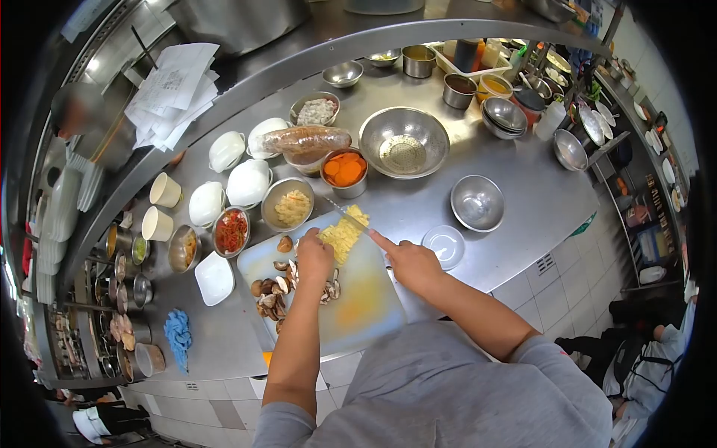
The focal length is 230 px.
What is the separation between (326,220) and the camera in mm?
609

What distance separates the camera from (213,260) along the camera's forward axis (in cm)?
60.7

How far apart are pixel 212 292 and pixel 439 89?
3.571 feet

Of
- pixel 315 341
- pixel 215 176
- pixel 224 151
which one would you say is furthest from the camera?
pixel 215 176

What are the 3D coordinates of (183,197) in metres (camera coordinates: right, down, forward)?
(-0.730, -0.128, 0.779)

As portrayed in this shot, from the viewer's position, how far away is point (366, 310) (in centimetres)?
52.1

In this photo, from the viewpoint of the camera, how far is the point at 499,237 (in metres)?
0.539

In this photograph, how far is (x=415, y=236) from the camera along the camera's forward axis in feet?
1.891

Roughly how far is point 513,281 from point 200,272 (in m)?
1.732

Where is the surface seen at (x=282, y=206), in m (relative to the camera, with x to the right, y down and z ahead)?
(-0.207, -0.058, 0.644)

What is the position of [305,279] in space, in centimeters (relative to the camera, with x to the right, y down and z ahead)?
(-9.5, 10.3, 43.8)

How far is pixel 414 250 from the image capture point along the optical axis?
417mm

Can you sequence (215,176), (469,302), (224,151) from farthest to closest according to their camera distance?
(215,176), (224,151), (469,302)

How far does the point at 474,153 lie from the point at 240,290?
2.751 feet

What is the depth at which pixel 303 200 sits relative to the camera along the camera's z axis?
25.11 inches

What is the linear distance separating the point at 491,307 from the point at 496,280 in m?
0.246

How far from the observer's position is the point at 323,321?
528 mm

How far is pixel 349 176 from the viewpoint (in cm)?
56.7

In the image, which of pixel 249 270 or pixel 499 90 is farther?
pixel 499 90

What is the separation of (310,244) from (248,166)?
372 millimetres

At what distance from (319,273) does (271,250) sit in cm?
21.8

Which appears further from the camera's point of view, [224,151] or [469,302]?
[224,151]
